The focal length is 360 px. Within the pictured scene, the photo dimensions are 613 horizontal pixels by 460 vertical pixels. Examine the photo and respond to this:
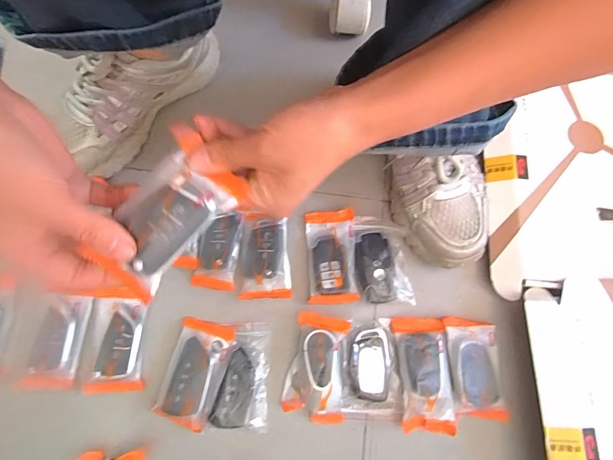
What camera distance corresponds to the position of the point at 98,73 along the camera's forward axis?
1.134ft

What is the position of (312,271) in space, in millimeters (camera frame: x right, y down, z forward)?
(7, 45, 388)

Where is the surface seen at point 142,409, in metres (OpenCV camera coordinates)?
(-0.163, 0.178, 0.358)

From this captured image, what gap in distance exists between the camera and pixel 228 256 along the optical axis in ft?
1.225

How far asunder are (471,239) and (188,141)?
28.2 centimetres

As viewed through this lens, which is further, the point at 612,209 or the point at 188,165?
the point at 612,209

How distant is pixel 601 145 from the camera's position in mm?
408

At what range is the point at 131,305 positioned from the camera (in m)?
0.371

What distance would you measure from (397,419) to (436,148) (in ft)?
0.872

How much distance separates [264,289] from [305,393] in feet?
0.355

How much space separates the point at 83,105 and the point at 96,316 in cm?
21.4

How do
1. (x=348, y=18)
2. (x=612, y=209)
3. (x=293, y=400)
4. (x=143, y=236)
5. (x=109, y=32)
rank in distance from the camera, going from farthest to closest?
(x=348, y=18) > (x=612, y=209) > (x=293, y=400) > (x=109, y=32) > (x=143, y=236)

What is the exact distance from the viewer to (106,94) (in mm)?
361

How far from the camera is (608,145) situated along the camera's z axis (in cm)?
40.9

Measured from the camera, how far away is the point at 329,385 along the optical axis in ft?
1.140

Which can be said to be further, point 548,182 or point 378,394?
point 548,182

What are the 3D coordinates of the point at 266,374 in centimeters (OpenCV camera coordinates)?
(-4.0, 14.3, 35.9)

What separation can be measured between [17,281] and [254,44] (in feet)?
1.310

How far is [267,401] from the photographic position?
35.5cm

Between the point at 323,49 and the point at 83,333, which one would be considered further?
the point at 323,49

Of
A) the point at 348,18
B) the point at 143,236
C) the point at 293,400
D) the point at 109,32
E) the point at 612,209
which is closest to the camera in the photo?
the point at 143,236

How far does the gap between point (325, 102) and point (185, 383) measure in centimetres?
29.3

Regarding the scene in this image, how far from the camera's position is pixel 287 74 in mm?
499
